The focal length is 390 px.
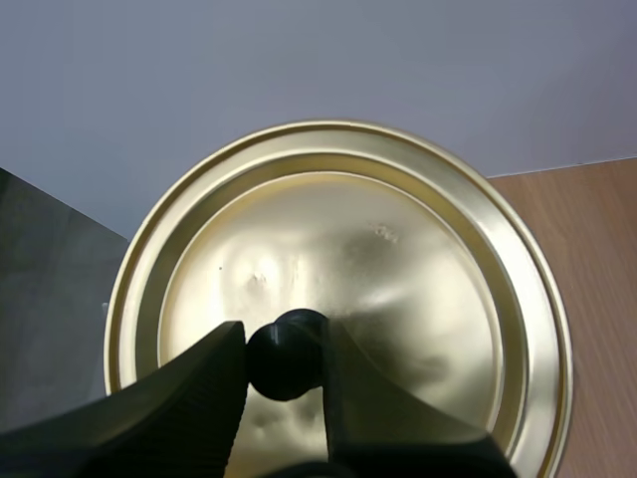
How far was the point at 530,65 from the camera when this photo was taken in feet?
0.978

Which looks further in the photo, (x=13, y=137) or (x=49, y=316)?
(x=49, y=316)

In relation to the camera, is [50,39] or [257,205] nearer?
[257,205]

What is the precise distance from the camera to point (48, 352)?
4.588 feet

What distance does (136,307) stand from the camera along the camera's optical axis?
0.162 metres

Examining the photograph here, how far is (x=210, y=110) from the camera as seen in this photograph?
1.079 feet

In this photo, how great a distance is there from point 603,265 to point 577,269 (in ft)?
0.075

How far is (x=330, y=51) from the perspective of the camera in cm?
27.9

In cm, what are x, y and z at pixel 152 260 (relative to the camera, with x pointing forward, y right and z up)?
(16.5, -7.4, -1.0)

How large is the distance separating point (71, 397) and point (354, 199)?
1529 mm

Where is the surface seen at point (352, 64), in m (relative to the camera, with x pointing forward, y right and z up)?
(0.291, 0.021, 0.131)

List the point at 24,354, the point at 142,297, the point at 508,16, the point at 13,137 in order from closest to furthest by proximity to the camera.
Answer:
1. the point at 142,297
2. the point at 508,16
3. the point at 13,137
4. the point at 24,354

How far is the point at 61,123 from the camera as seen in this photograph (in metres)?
0.335

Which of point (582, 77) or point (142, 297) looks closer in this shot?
point (142, 297)

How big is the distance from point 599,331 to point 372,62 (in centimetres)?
30.8

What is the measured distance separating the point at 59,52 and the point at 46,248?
5.560 feet

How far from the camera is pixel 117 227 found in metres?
0.524

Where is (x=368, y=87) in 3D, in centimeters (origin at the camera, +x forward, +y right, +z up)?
(31.2, 3.5, 12.2)

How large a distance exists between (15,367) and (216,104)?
5.300 ft

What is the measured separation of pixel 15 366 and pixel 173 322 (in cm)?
169.4

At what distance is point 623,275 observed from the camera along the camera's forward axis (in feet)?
1.186

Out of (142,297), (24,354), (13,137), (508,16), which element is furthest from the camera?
(24,354)

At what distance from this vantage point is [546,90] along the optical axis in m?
0.321
